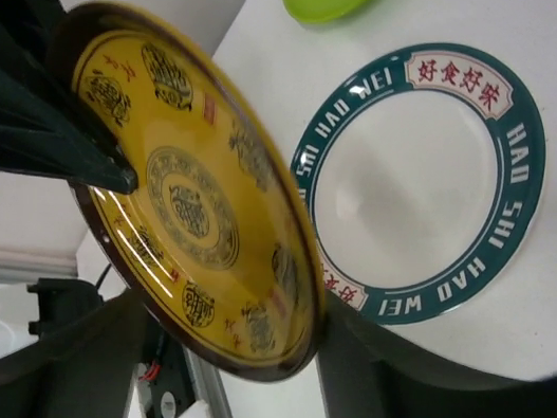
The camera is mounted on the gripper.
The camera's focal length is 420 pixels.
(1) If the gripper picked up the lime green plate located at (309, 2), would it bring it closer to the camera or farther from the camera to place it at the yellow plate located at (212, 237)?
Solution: closer
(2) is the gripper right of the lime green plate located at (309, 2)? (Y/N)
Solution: N
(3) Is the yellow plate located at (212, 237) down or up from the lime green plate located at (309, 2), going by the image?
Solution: down
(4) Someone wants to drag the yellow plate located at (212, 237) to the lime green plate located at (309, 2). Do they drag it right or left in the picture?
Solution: right
